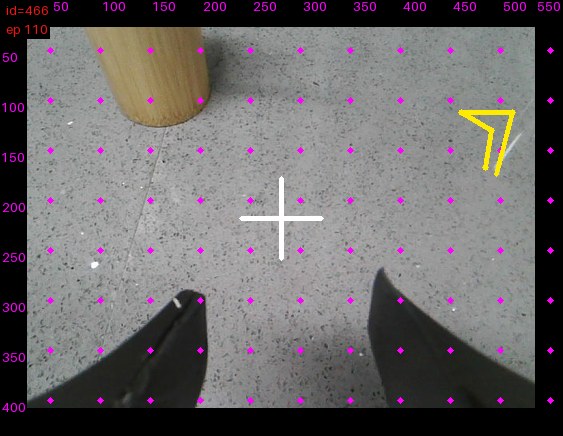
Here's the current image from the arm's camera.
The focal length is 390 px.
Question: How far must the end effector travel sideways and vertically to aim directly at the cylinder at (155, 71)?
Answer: Roughly 9.2 cm to the left and 6.4 cm up.

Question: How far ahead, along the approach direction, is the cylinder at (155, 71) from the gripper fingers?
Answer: Approx. 19.6 cm.

